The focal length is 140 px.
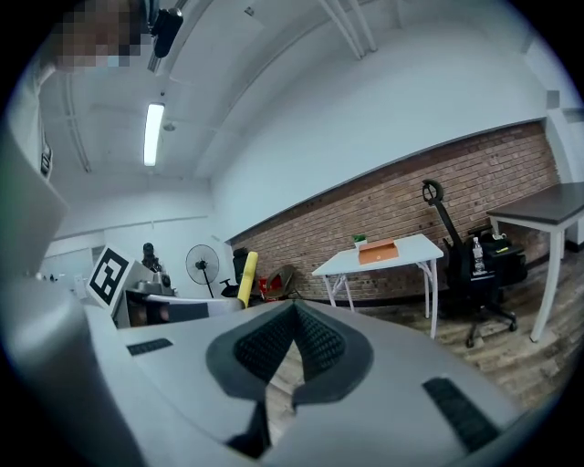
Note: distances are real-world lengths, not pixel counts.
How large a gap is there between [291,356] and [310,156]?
215.8 centimetres

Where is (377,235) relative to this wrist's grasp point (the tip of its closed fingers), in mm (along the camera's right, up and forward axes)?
(876, 13, 1202)

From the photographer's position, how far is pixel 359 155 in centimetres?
118.1

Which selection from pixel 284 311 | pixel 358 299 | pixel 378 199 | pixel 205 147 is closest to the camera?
pixel 284 311

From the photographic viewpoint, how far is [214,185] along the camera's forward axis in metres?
3.12

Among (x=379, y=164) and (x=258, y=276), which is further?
(x=258, y=276)

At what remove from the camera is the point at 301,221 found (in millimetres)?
1870

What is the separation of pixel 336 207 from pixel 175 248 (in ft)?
10.44

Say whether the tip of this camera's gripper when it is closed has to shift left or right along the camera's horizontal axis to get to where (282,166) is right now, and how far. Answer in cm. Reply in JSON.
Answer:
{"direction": "left", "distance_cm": 14.7}

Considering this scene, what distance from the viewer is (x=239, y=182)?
242.3 centimetres

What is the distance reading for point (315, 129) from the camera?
55.07 inches

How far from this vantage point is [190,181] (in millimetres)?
2915

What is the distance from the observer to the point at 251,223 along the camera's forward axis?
7.691ft

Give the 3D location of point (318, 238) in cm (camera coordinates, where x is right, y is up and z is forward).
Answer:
(32.1, -8.5, 174.1)

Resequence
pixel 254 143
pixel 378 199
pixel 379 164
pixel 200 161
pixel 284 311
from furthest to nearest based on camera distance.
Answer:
pixel 200 161 → pixel 254 143 → pixel 378 199 → pixel 379 164 → pixel 284 311

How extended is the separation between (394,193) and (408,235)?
16.99 inches

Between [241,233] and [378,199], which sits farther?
[241,233]

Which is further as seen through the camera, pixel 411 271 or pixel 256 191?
pixel 256 191

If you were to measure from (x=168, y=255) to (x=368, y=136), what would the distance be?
378.5 cm

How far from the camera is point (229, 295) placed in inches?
90.99

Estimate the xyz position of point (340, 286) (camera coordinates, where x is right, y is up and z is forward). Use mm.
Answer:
(434, -508, 1188)

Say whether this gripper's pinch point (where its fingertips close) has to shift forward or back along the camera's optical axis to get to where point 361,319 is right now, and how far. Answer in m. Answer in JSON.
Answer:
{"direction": "back", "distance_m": 0.037}

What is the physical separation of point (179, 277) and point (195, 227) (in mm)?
1176

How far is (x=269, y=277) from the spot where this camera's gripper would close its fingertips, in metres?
2.19

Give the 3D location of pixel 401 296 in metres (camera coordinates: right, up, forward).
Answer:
(1.185, -0.720, 1.217)

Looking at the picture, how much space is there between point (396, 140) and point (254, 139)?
2.08 meters

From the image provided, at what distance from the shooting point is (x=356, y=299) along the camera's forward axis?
154.3 centimetres
